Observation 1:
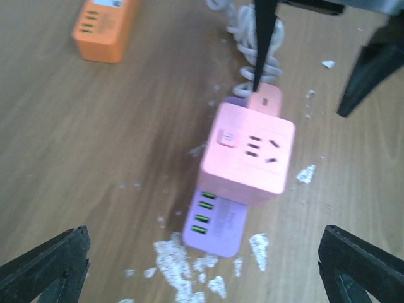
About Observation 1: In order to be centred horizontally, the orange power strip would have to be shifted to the right.
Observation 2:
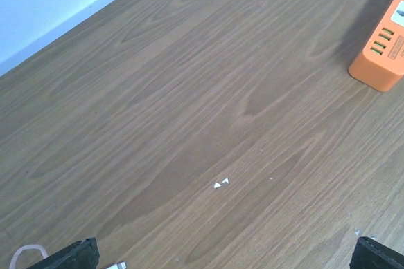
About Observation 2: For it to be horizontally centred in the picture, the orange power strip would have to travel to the left.
